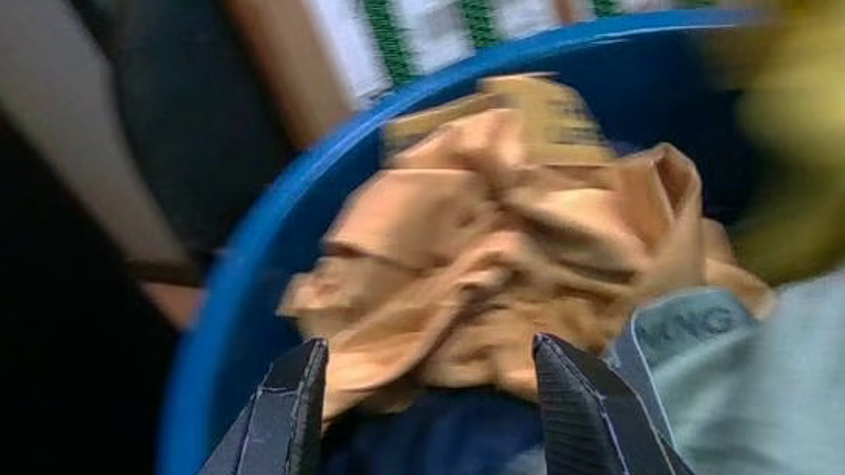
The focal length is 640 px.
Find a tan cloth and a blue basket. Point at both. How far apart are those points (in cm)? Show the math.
Tan cloth: at (483, 242), depth ≈ 24.3 cm
Blue basket: at (218, 371), depth ≈ 23.8 cm
Offset in the image plane ≈ 11.2 cm
Depth offset = 24.3 - 23.8 = 0.5 cm
Straight-line distance = √(offset in the image plane² + depth offset²) = √(11.2² + 0.5²) = 11.2 cm
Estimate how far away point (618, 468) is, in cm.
7.6
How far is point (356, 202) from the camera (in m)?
0.257
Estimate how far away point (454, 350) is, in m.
0.231
